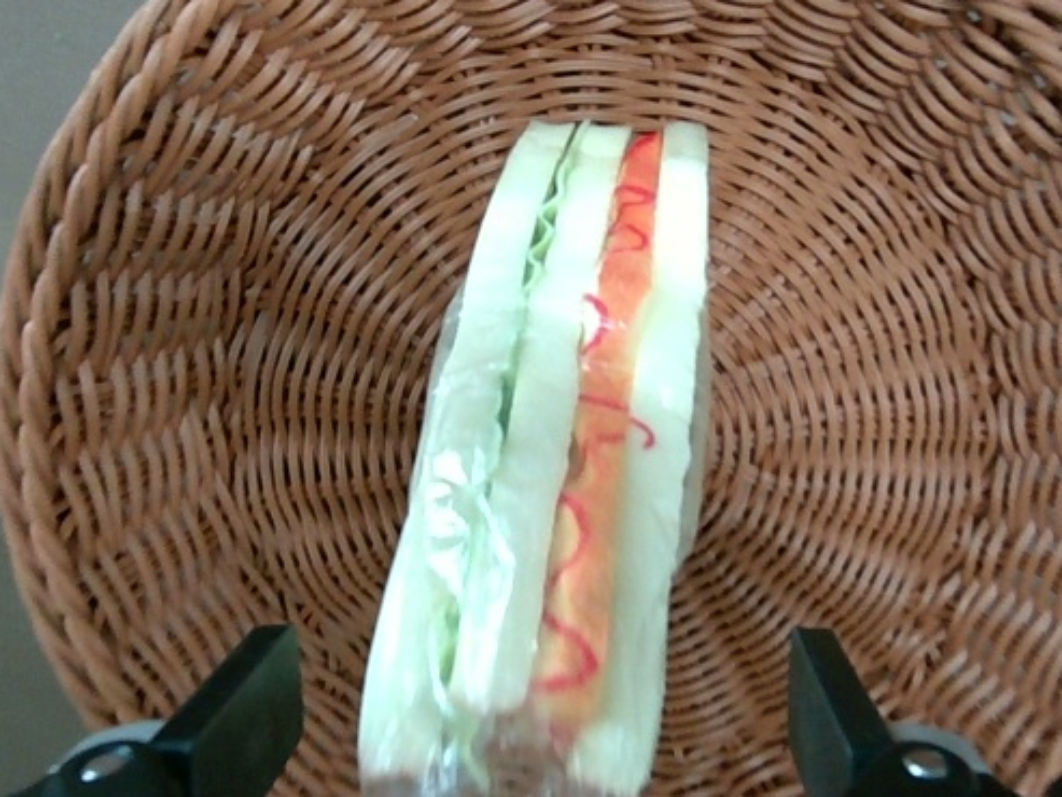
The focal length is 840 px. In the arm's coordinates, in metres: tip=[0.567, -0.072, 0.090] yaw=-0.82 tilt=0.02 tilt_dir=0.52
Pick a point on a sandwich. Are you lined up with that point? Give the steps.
Sandwich: at (556, 515)
Spot straight below the gripper: (551, 640)
Offset right in the picture ≈ 0.002 m
Offset up in the picture ≈ 0.030 m
Picture right, in the arm's axes = (cos(yaw), sin(yaw)) = (cos(-0.82), sin(-0.82)) = (0.682, -0.731)
Picture up, in the arm's axes = (-sin(yaw), cos(yaw)) = (0.731, 0.682)
Move = offset right * picture right + offset up * picture up = 0.002 * (0.682, -0.731) + 0.030 * (0.731, 0.682) = (0.023, 0.019) m
Target = tip + move = (0.567, -0.072) + (0.023, 0.019) = (0.590, -0.053) m
Length of the move = sqrt(0.023^2 + 0.019^2) = 0.030 m
Lined up (within 0.02 m)? 0.030 >= 0.02, so no
